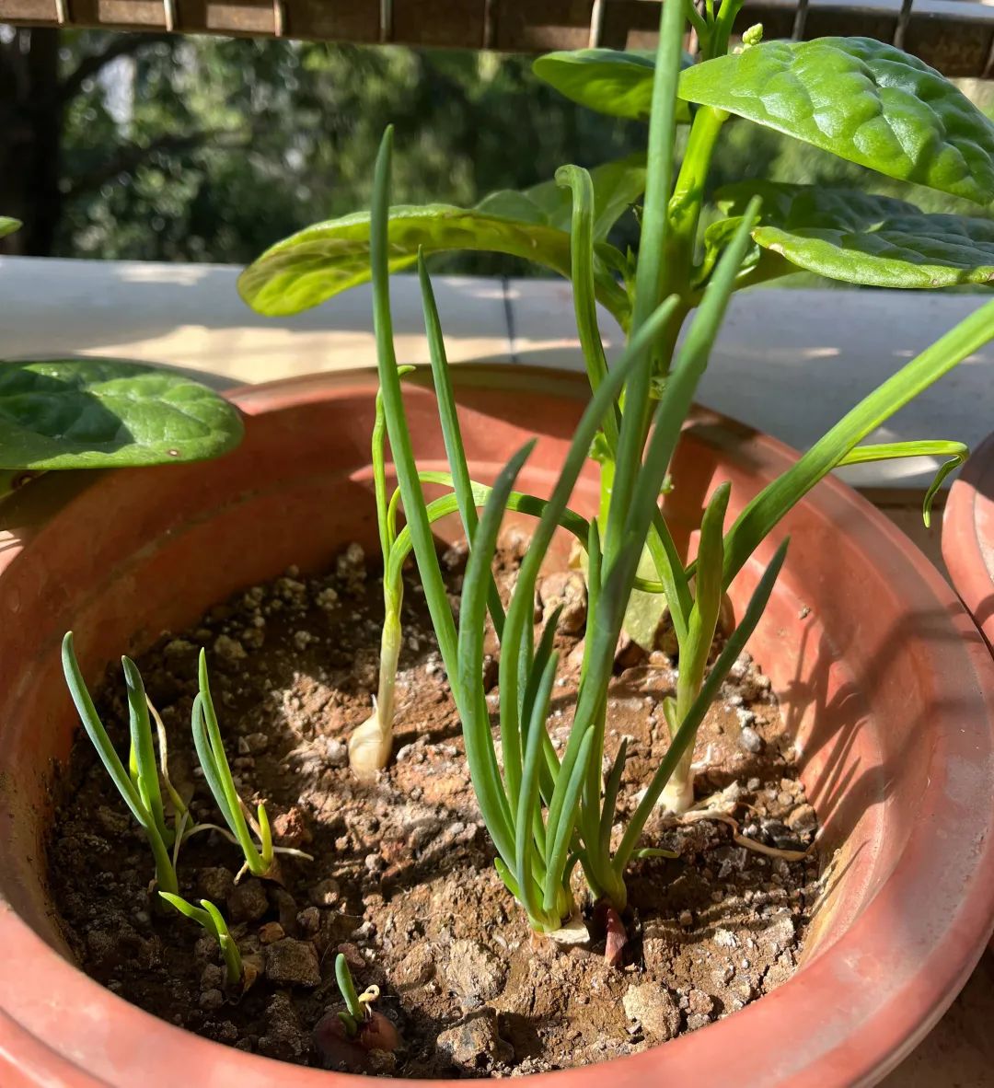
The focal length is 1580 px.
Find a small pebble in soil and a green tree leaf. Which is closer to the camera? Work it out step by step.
Small pebble in soil: pixel (475, 1041), depth: about 40.7 cm
Green tree leaf: pixel (408, 229), depth: about 45.7 cm
Compare the depths: 40.7 < 45.7
Closer to the camera: small pebble in soil
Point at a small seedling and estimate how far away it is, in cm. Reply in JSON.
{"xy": [391, 634], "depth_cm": 45.8}
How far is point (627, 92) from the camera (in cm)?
48.4
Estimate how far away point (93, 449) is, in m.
0.457
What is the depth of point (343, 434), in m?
0.524
